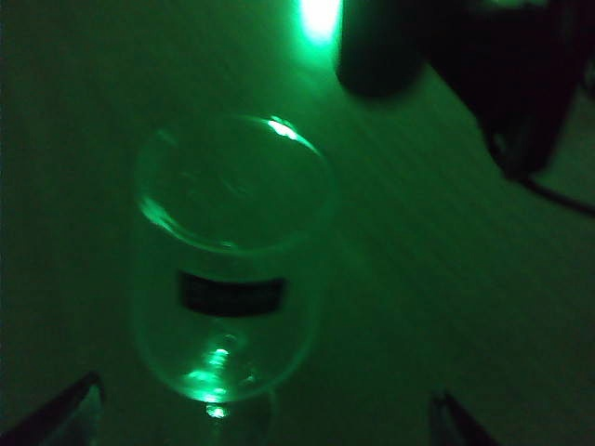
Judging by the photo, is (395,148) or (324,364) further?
(395,148)

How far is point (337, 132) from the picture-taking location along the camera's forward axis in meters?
0.511

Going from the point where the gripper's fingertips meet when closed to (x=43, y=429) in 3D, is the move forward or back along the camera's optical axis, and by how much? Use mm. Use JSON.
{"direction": "back", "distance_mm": 19}

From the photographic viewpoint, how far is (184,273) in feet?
0.367

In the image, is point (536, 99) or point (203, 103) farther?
point (203, 103)

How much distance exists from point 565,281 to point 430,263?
0.136m

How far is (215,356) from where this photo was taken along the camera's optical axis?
14.2cm

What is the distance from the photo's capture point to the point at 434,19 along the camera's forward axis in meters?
0.158

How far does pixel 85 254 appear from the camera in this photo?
1.154ft

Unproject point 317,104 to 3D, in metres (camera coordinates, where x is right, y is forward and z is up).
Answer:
(0.016, 0.544, 0.154)

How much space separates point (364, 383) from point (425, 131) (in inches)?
13.59

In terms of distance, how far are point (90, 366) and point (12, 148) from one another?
0.826 feet

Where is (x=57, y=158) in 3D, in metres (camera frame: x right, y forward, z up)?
(-0.243, 0.416, 0.064)

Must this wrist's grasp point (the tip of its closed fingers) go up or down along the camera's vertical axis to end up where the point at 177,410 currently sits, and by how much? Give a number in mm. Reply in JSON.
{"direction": "down", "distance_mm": 87}

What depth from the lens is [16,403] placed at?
0.273 m

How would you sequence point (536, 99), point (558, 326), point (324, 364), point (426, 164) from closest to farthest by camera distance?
point (536, 99), point (324, 364), point (558, 326), point (426, 164)

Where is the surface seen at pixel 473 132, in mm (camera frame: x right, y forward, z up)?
(221, 557, 121)

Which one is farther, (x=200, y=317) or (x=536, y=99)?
(x=536, y=99)

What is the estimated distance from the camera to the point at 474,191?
0.478 meters

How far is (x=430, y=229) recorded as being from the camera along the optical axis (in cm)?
42.8

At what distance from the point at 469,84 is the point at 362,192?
0.287 metres

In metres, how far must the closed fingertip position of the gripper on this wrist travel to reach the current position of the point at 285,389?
0.224

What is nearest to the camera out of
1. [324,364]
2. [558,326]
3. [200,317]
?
[200,317]

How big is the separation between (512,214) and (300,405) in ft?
1.035

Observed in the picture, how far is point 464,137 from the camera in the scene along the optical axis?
1.788 feet

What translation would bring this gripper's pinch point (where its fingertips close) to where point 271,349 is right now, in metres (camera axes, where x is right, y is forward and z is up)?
(-0.003, 0.053, -0.006)

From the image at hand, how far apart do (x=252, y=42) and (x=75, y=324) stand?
18.48 inches
